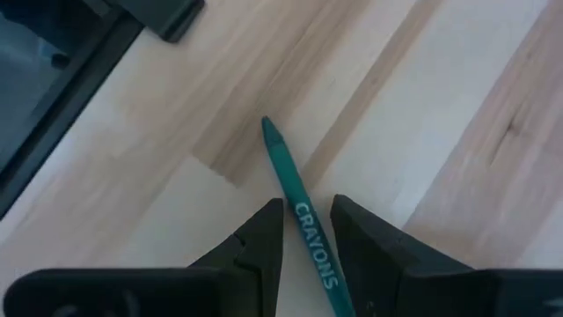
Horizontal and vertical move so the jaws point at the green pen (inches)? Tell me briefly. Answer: Roughly 0.0 inches right and 0.3 inches down.
